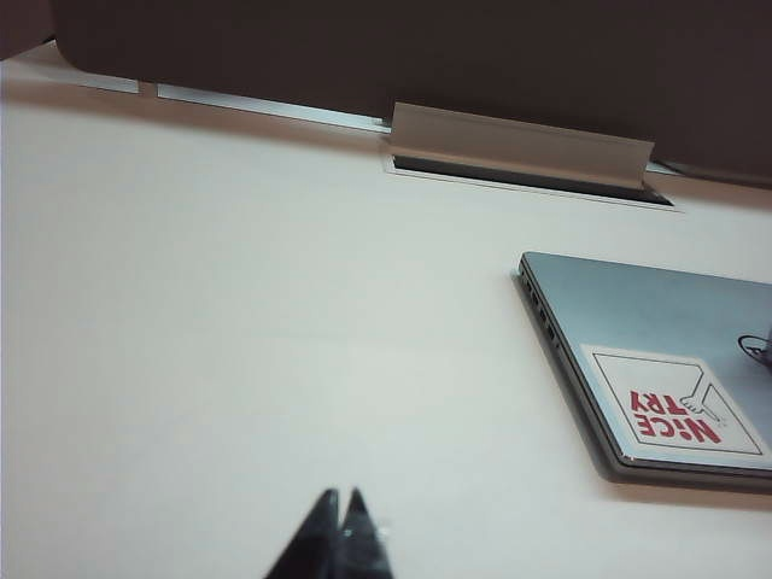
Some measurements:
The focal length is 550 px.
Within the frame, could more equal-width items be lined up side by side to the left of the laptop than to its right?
Yes
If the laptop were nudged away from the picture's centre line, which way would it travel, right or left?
Right
